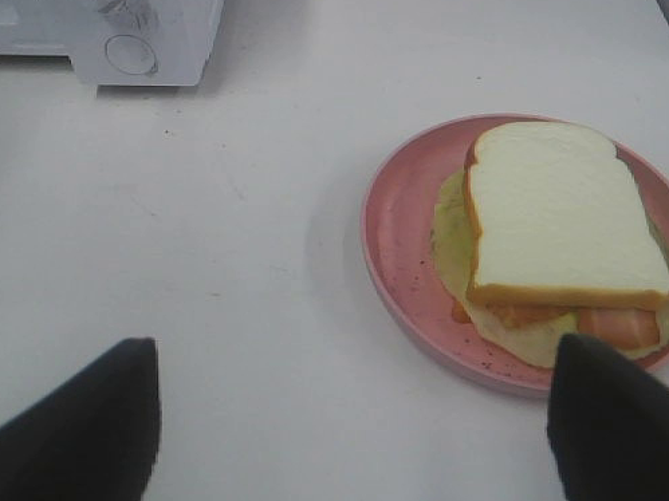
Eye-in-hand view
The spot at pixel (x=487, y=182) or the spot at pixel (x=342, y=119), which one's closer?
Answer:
spot at pixel (x=487, y=182)
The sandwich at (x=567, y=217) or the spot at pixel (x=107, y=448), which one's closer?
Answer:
spot at pixel (x=107, y=448)
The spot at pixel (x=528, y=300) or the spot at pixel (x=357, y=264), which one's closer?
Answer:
spot at pixel (x=528, y=300)
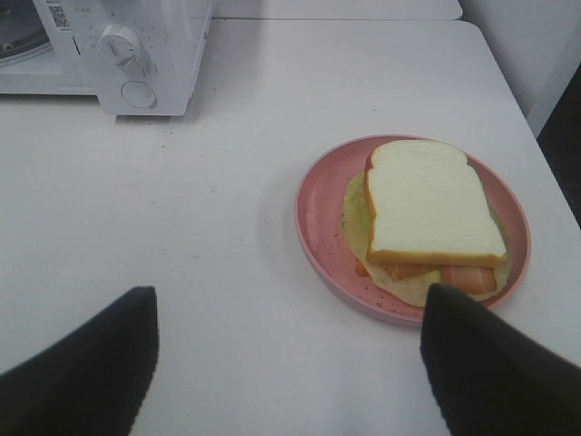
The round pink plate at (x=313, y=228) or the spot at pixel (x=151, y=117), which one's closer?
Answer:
round pink plate at (x=313, y=228)
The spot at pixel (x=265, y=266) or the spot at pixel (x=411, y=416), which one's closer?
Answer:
spot at pixel (x=411, y=416)
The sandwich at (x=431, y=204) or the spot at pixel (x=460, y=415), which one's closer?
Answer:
spot at pixel (x=460, y=415)
